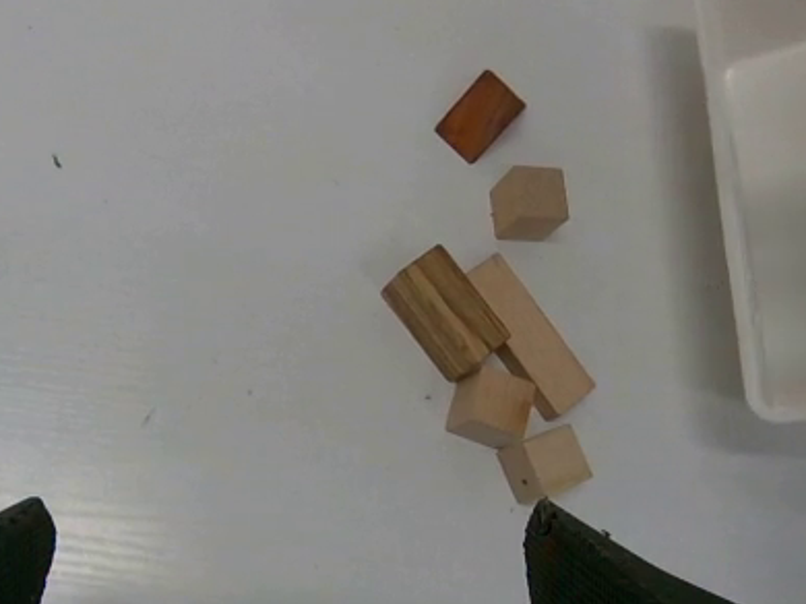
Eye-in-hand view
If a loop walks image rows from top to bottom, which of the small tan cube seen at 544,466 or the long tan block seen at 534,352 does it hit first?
the long tan block
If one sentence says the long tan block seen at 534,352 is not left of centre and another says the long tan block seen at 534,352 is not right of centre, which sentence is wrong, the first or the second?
the second
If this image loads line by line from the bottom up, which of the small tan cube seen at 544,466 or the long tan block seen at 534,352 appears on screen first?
the small tan cube
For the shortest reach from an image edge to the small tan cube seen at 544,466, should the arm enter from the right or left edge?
right
